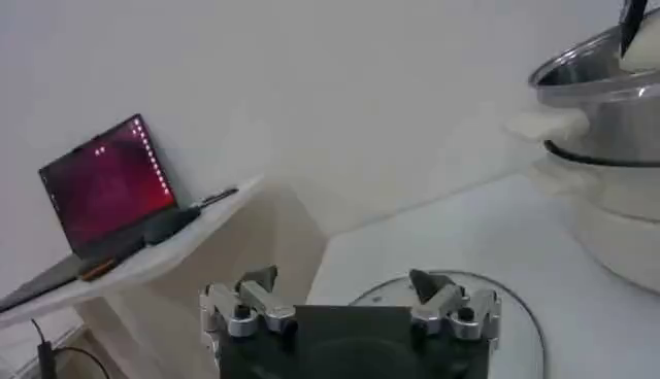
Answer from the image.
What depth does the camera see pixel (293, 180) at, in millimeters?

814

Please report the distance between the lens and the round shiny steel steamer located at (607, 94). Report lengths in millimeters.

262

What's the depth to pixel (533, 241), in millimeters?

477

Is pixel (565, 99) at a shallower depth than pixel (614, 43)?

Yes.

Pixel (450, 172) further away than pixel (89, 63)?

No.

